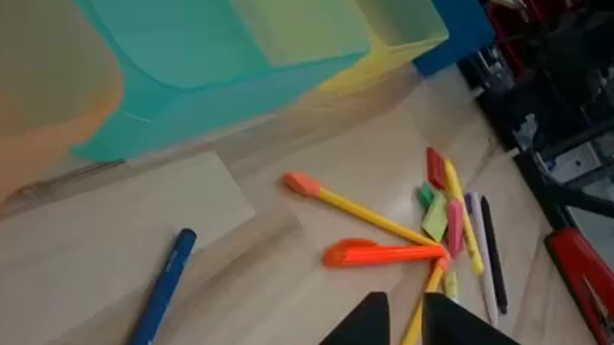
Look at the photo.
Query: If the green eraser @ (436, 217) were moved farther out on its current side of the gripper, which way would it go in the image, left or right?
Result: right
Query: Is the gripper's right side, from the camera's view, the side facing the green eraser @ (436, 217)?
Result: yes
